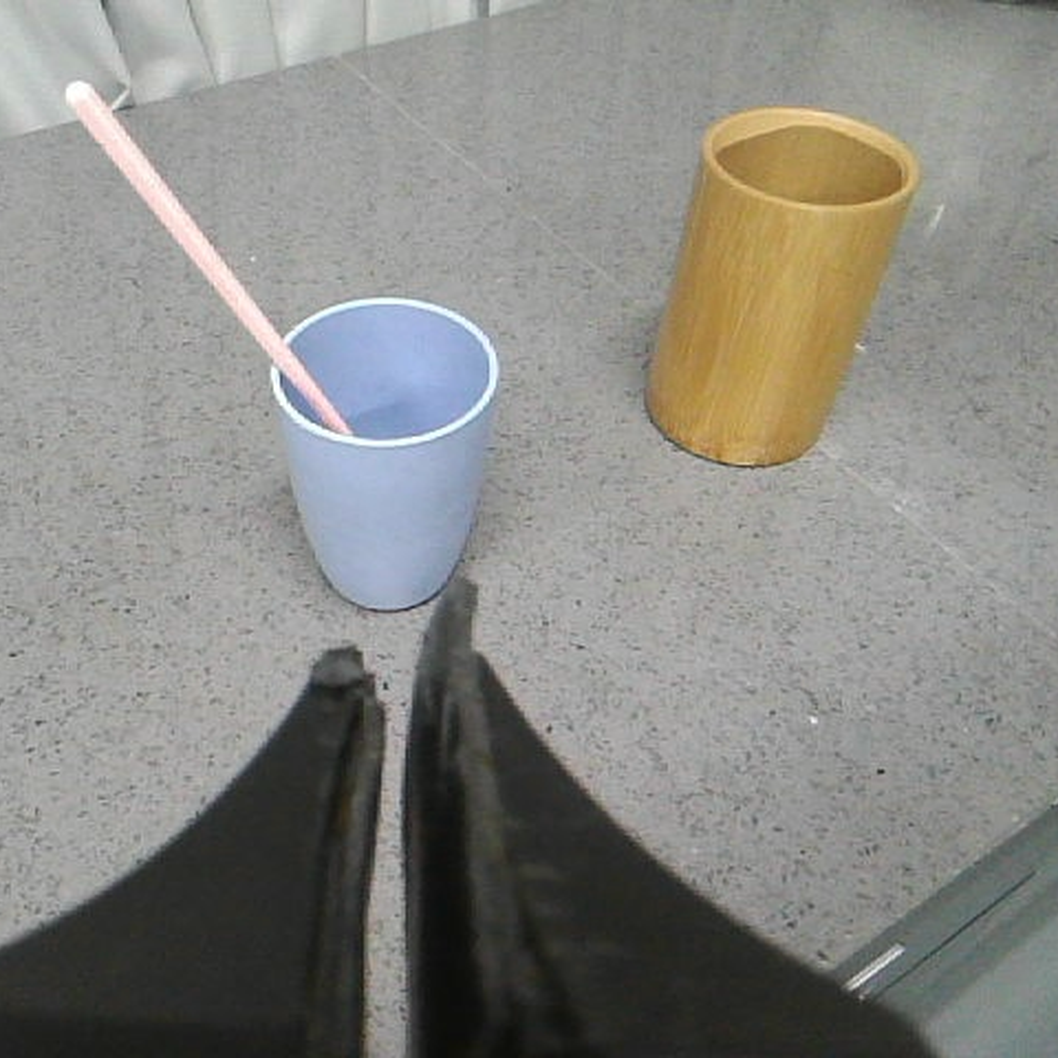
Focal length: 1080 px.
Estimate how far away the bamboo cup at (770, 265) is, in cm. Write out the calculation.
Physical span ≈ 15.0 cm
Edges: (701, 455), (827, 114)
Apparent span = sqrt((827 - 701)^2 + (455 - 114)^2) = 364 px
Distance from the camera = focal length * physical span / apparent span = 1080 * 15.0 / 364 = 44.5 cm
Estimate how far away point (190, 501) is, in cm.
47.2
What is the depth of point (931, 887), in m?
0.353
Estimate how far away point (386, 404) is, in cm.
42.3
